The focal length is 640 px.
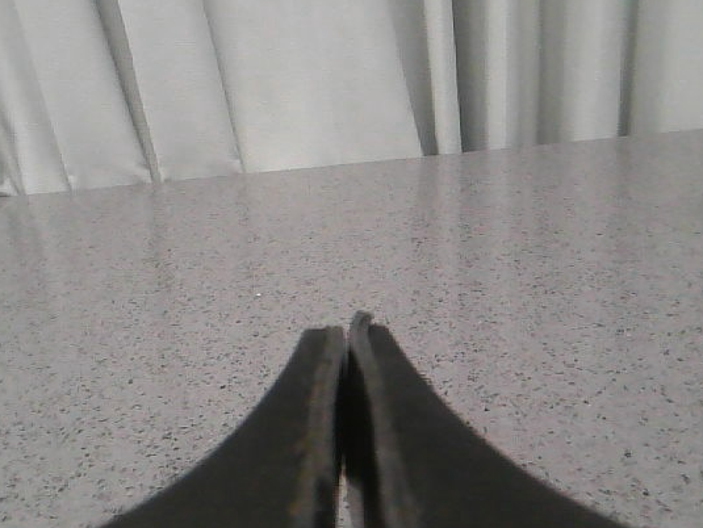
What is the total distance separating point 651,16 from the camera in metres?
0.68

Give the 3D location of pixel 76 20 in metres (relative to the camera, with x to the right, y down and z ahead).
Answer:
(-0.265, -0.235, 0.608)

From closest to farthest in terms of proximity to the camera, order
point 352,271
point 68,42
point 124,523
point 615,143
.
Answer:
point 124,523 < point 352,271 < point 68,42 < point 615,143

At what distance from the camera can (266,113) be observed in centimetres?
67.0

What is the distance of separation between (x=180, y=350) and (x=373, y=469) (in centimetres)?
27.9

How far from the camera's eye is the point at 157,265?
45.9 cm

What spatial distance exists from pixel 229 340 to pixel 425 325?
0.10m

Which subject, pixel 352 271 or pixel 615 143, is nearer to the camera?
pixel 352 271

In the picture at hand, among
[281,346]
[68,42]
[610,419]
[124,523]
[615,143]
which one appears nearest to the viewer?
[124,523]

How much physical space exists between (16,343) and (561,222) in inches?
14.33

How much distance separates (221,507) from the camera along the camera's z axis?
2.53 inches

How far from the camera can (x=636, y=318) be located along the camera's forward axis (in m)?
0.33

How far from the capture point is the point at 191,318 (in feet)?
1.24

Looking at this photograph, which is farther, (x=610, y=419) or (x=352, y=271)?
(x=352, y=271)

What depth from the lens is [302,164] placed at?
690 mm

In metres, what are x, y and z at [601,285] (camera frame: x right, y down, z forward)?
(0.142, 0.012, 0.372)

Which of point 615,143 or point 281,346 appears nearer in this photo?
point 281,346

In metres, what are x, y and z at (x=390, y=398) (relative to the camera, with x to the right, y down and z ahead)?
(0.005, 0.019, 0.091)

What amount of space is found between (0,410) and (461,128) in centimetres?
54.4

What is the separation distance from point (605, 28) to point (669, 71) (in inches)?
3.98

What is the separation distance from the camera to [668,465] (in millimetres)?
237

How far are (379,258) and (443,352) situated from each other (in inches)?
5.08

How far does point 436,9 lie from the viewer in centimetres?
64.0
